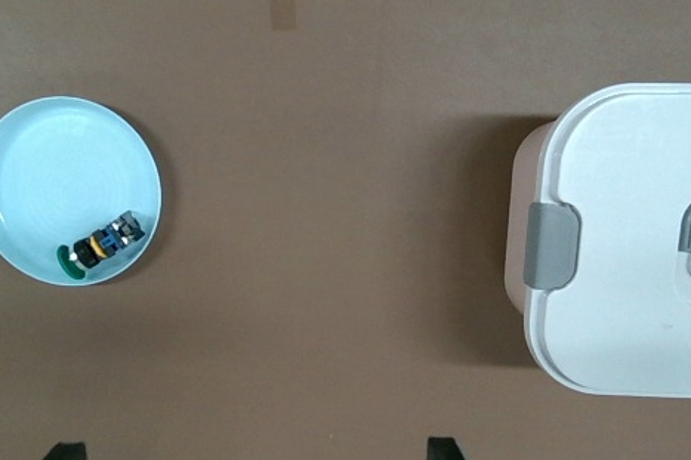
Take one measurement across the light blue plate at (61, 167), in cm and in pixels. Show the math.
Real size ≈ 18.4 cm
Edges: (66, 96), (66, 284)
Size in pixels = 284 - 96 = 188 px
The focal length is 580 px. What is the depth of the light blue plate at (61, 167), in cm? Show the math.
Distance = focal length · real size / size in pixels = 580 · 18.4 / 188 = 56.8 cm
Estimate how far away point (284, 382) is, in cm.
60.4
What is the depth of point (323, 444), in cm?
61.4
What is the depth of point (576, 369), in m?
0.43
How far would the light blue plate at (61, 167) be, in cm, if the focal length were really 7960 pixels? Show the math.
Distance = focal length · real size / size in pixels = 7960 · 18.4 / 188 = 779.1 cm
